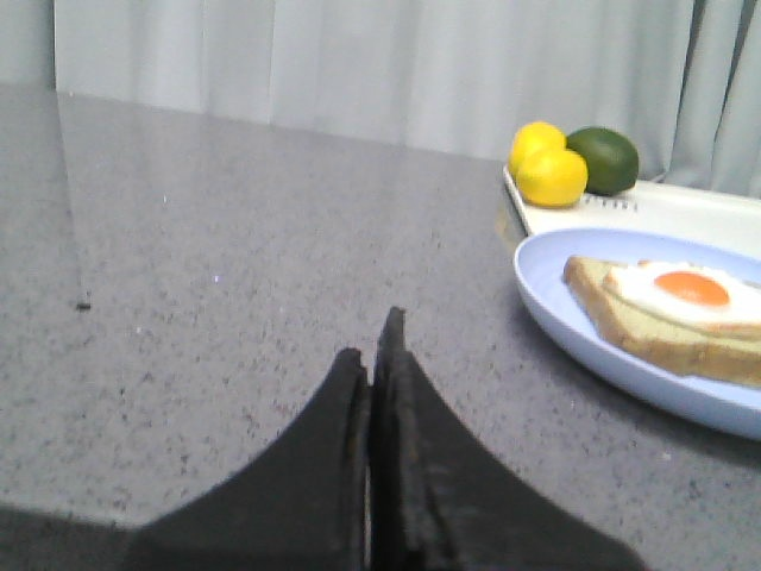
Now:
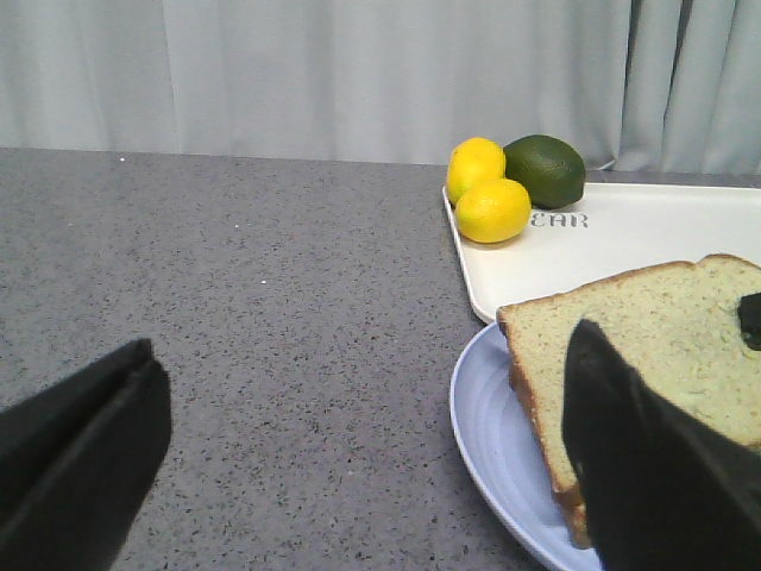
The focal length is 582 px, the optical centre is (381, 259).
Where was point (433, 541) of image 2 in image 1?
[492, 358]
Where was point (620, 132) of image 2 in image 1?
[672, 146]
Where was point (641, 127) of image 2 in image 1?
[693, 143]
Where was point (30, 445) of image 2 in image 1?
on the gripper
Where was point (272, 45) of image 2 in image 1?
[364, 33]
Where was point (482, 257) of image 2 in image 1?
[539, 213]
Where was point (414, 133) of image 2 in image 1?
[479, 127]
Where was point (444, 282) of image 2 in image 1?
[503, 223]
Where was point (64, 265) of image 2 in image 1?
[171, 171]
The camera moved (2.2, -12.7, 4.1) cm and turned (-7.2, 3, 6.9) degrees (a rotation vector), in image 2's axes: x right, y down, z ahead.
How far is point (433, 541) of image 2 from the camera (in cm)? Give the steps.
Match in image 1: (492, 358)
Lens distortion: small
Corrected for the turn = (492, 358) rotated by (7.2, -3, -6.9) degrees = (466, 272)
Shift in y = 272 − 541 = -269 px
Pixels from centre = 272 − 259 = 13 px
Depth = (focal length × move down − pixels from centre × move ahead) ÷ shift = (582 × (-12.7) − 13 × 4.1) ÷ (-269) = (-7391.4 − 53.3) ÷ (-269) = -7444.7 ÷ (-269) = 27.7 cm
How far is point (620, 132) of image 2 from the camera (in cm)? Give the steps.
Match in image 1: (672, 146)
Lens distortion: small
Corrected for the turn = (672, 146) rotated by (7.2, -3, -6.9) degrees = (625, 38)
Shift in y = 38 − 132 = -94 px
Pixels from centre = 38 − 259 = -221 px
Depth = (focal length × move down − pixels from centre × move ahead) ÷ shift = (582 × (-12.7) − (-221) × 4.1) ÷ (-94) = (-7391.4 − (-906.1)) ÷ (-94) = -6485.3 ÷ (-94) = 69.0 cm
